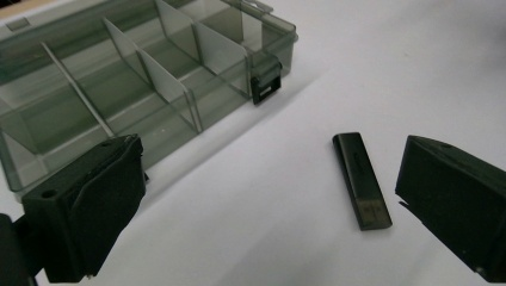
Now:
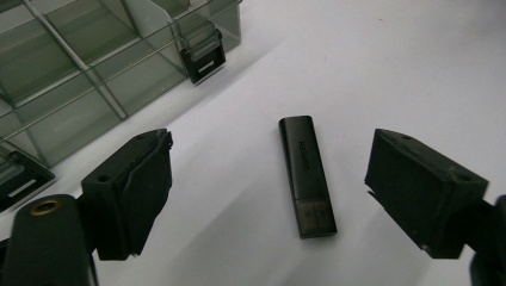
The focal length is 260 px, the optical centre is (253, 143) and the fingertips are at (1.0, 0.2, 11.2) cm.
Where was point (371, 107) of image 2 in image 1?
[408, 127]
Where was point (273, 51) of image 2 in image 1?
[319, 79]
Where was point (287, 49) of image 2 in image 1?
[330, 78]
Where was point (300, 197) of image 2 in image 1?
[358, 196]
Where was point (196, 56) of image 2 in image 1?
[262, 83]
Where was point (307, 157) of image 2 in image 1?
[361, 165]
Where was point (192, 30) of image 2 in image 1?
[262, 62]
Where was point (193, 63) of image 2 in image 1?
[259, 88]
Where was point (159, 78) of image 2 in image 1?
[225, 100]
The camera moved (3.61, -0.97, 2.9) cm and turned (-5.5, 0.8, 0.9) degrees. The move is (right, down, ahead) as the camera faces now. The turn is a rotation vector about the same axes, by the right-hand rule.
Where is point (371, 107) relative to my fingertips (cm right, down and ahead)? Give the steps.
In image 1: (408, 127)
Lens distortion: small
With the camera's turn undone = (408, 127) rotated by (5.5, -0.8, -0.9) degrees = (404, 100)
Shift in x = 404 - 371 = 33 px
Pixels from centre = 404 - 253 = 151 px
Depth = (focal length * move right - pixels from centre * move ahead) / shift = (260 * 3.61 - 151 * 2.9) / 33 = (938.6 - 437.9) / 33 = 500.7 / 33 = 15.2 cm
Right of the camera = (x - centre x) * depth / focal length = (371 - 253) * 15.2 / 260 = 6.9 cm
Down from the camera = (y - centre y) * depth / focal length = (107 - 143) * 15.2 / 260 = -2.1 cm
Offset = (right, down, depth) - fingertips = (6.9, -2.1, 15.2) - (1.0, 0.2, 11.2) = (5.9, -2.3, 4.0) cm
Would the fingertips close on that exact spot? no
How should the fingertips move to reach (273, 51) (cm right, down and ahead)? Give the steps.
In image 1: (319, 79)
Lens distortion: small
With the camera's turn undone = (319, 79) rotated by (5.5, -0.8, -0.9) degrees = (316, 51)
Shift in x = 316 - 273 = 43 px
Pixels from centre = 316 - 253 = 63 px
Depth = (focal length * move right - pixels from centre * move ahead) / shift = (260 * 3.61 - 63 * 2.9) / 43 = (938.6 - 182.7) / 43 = 755.9 / 43 = 17.6 cm
Right of the camera = (x - centre x) * depth / focal length = (273 - 253) * 17.6 / 260 = 1.4 cm
Down from the camera = (y - centre y) * depth / focal length = (51 - 143) * 17.6 / 260 = -6.2 cm
Offset = (right, down, depth) - fingertips = (1.4, -6.2, 17.6) - (1.0, 0.2, 11.2) = (0.4, -6.4, 6.4) cm
Would the fingertips close on that exact spot? no
